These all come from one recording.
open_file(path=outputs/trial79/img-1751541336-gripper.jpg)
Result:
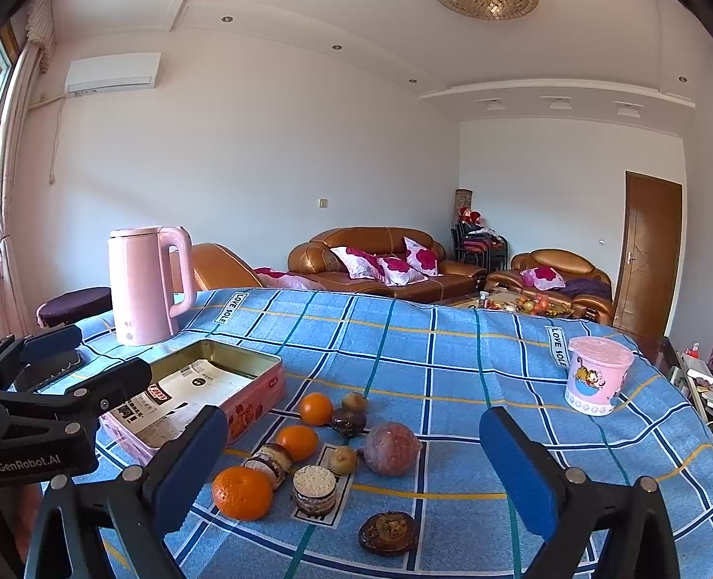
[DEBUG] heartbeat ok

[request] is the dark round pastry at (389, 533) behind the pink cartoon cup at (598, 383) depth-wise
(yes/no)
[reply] No.
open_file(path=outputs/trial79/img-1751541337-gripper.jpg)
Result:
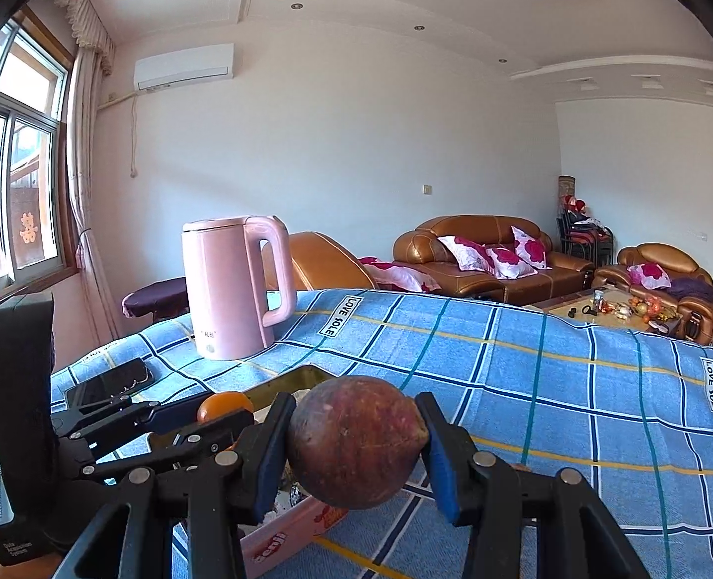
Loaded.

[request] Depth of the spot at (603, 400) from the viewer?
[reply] ~0.8 ft.
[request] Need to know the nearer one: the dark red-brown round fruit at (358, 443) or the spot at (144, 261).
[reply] The dark red-brown round fruit at (358, 443).
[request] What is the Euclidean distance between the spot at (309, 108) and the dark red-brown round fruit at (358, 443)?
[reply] ~8.5 ft.
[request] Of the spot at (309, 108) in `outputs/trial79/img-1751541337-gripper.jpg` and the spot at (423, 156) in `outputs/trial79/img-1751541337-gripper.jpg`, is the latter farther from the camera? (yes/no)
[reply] Yes.
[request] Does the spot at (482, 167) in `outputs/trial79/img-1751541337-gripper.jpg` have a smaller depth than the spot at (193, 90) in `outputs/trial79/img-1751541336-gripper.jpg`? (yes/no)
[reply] No.
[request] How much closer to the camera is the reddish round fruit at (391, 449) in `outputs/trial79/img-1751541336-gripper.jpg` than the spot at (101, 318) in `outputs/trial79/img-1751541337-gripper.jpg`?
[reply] 4.2 ft.
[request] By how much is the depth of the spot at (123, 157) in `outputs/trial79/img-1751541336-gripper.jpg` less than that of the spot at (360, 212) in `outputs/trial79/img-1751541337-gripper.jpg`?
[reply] 2.9 ft.
